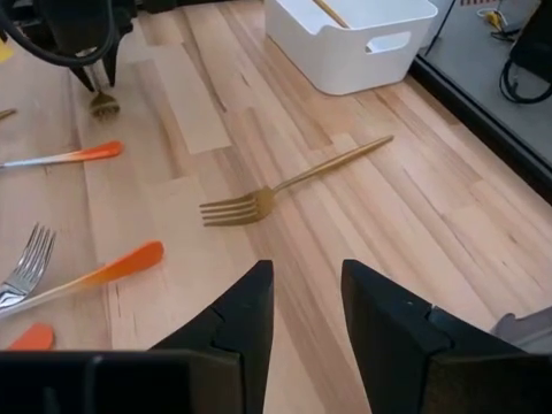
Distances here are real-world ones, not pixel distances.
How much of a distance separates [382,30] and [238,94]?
0.538ft

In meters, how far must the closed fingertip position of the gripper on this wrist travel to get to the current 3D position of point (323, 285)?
0.17

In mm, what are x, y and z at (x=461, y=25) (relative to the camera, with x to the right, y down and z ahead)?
(1206, -1175, 2400)

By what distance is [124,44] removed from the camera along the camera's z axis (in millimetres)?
466

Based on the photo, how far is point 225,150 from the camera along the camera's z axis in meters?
0.36

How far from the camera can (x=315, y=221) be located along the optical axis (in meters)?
0.31

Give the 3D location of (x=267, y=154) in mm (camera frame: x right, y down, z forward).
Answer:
(-8, -50, 358)

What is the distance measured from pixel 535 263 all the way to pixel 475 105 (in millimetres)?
189

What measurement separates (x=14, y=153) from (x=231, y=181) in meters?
0.20

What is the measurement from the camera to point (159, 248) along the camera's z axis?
27.1 centimetres

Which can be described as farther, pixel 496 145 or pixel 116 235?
pixel 496 145

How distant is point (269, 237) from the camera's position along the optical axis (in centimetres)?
29.8

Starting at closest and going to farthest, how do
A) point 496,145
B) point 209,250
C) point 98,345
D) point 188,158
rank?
point 98,345 → point 209,250 → point 188,158 → point 496,145

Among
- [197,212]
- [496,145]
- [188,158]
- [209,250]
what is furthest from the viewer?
[496,145]

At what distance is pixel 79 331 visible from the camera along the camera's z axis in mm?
242

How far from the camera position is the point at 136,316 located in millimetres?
250

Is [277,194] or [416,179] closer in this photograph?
[277,194]

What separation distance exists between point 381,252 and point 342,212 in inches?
1.88

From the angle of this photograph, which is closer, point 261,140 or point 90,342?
point 90,342

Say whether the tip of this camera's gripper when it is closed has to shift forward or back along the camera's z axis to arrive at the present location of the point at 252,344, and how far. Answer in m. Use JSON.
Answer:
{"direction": "back", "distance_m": 0.047}

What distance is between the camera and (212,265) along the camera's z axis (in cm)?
27.9

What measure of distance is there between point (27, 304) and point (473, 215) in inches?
13.93

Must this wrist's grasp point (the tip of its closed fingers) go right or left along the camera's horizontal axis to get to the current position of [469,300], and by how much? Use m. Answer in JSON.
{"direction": "right", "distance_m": 0.133}

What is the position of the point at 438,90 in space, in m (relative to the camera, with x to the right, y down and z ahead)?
(0.189, -0.136, 0.432)

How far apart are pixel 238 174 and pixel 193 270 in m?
0.10

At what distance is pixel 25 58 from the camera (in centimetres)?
43.4

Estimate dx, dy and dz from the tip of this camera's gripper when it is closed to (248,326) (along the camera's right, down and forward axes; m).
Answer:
(-0.016, 0.002, -0.043)
